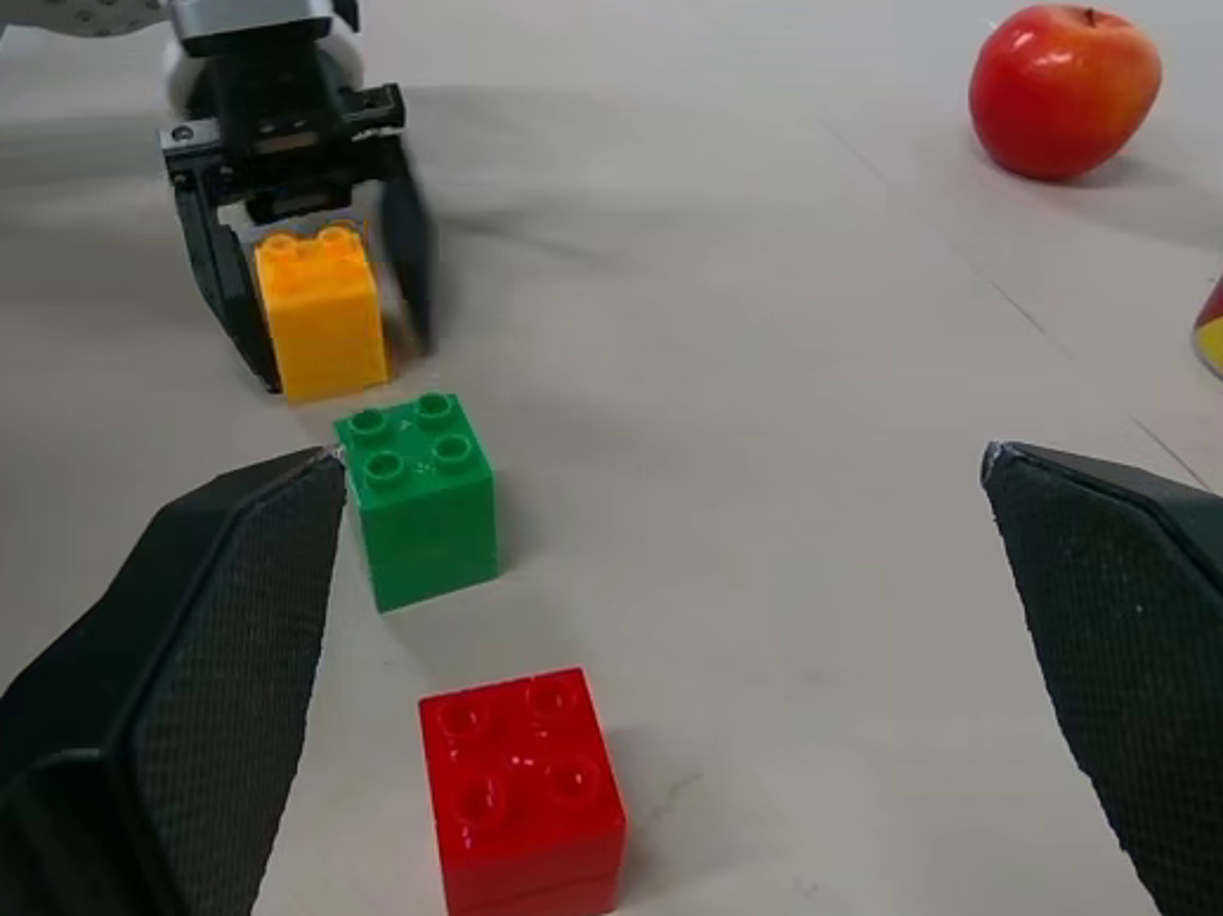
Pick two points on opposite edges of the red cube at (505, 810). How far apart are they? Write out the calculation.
Physical size ~ 3.3 cm
Endpoints: (435, 823), (619, 789)
Apparent size = sqrt((619 - 435)**2 + (823 - 789)**2) = 187 px
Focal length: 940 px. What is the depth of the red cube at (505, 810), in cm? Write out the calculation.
Depth = focal length * physical size / apparent size = 940 * 3.3 / 187 = 16.6 cm
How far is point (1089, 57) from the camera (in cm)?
40.0
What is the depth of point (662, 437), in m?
0.29
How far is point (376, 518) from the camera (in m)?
0.21
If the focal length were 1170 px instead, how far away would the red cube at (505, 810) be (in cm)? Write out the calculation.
Depth = focal length * physical size / apparent size = 1170 * 3.3 / 187 = 20.6 cm
